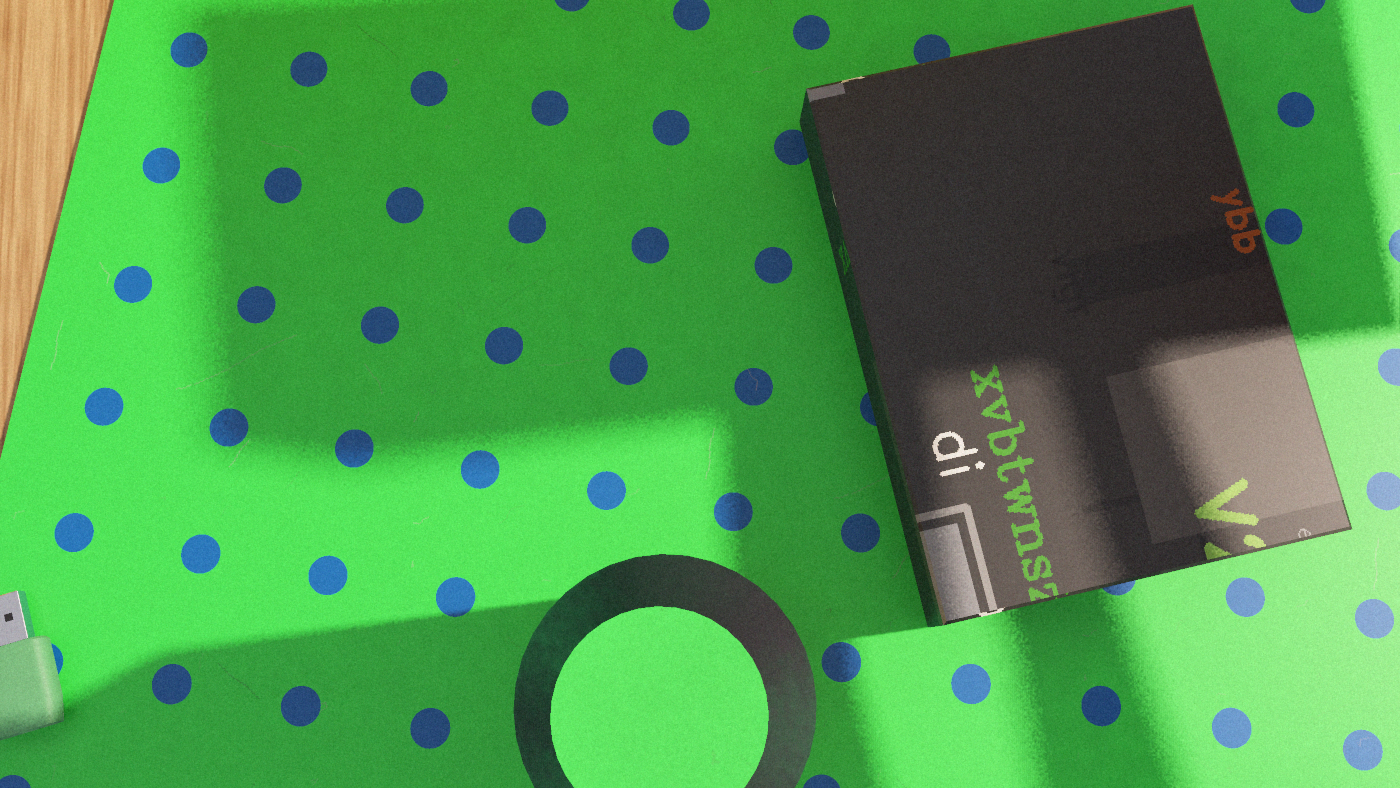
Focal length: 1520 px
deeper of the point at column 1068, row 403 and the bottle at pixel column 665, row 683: point at column 1068, row 403
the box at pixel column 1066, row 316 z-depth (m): 0.356
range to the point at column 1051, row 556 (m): 0.346
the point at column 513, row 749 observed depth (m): 0.362
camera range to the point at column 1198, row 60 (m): 0.367
